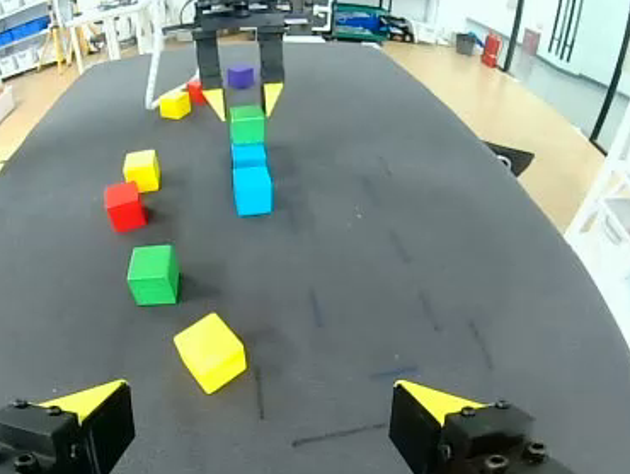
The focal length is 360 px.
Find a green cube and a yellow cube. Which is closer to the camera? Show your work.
Green cube: pixel (152, 268), depth ≈ 23.2 cm
Yellow cube: pixel (208, 348), depth ≈ 19.3 cm
Depths: 19.3 < 23.2
Answer: yellow cube
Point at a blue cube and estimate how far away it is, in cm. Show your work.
Position in the image: (251, 179)
Opposite edges: (252, 167), (252, 215)
Apparent span = 215 − 167 = 48 px
Physical span ≈ 4.2 cm
Depth = focal length × physical span / apparent span = 360 × 4.2 / 48 = 31.5 cm
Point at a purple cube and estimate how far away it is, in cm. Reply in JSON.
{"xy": [239, 75], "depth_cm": 50.1}
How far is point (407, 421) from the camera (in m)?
0.090
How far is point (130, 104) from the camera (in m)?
0.490
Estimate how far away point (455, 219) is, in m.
0.313
